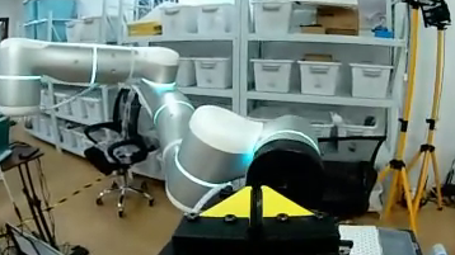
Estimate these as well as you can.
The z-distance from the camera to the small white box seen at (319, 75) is 5.8 feet.
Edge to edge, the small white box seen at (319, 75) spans 0.8 feet.
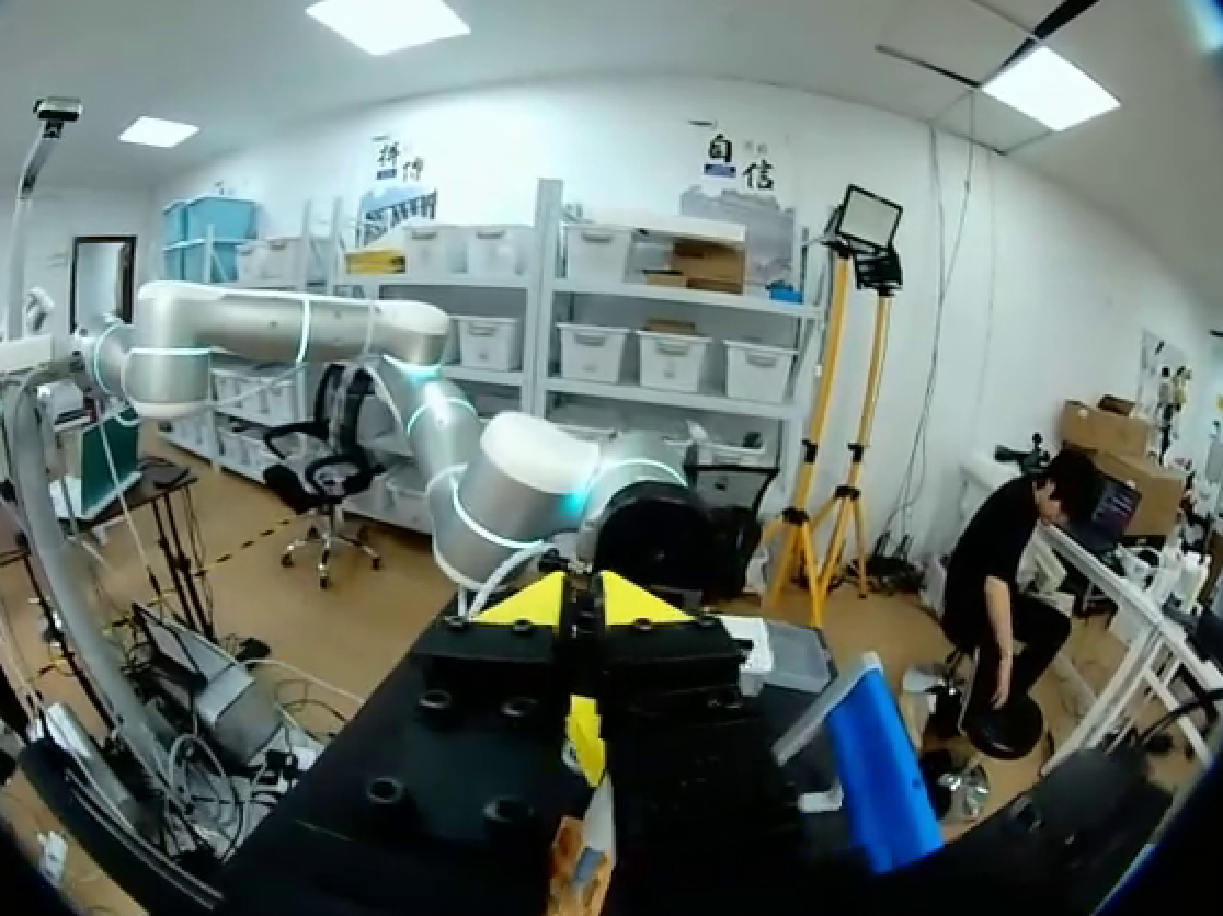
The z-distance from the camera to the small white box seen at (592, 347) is 6.1 feet.
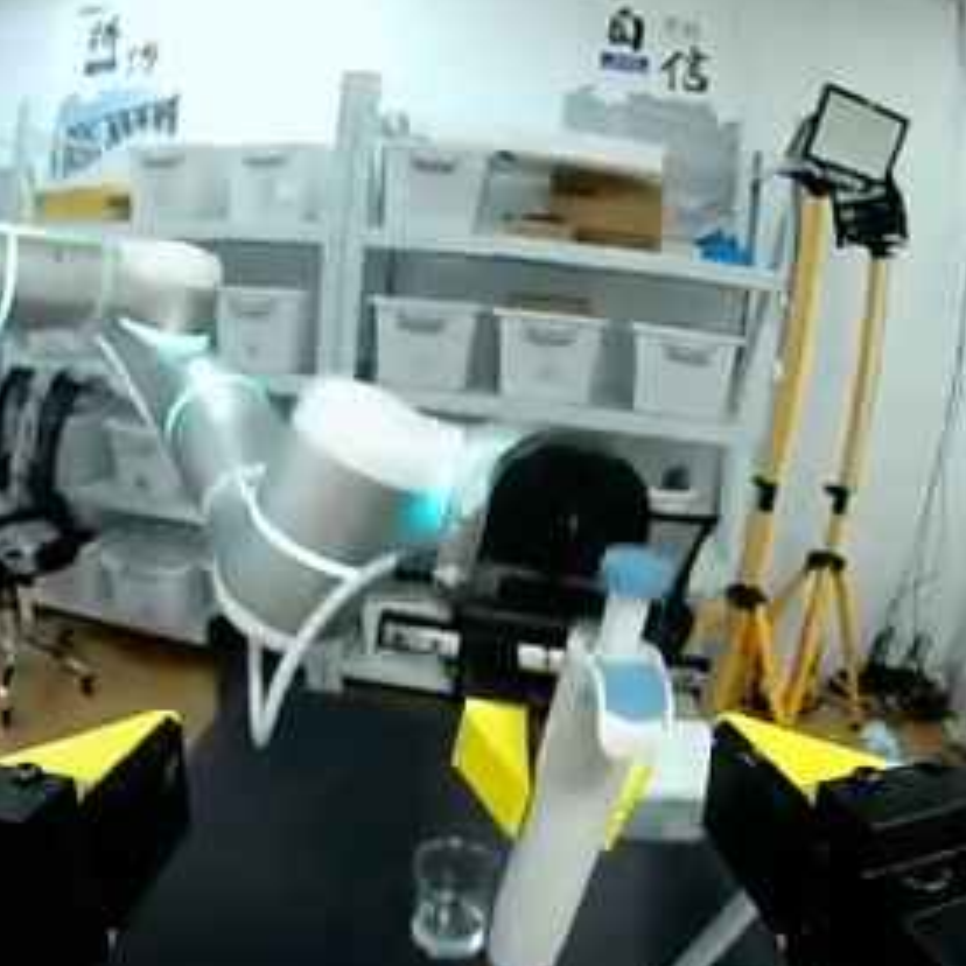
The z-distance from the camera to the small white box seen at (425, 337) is 6.3 feet.
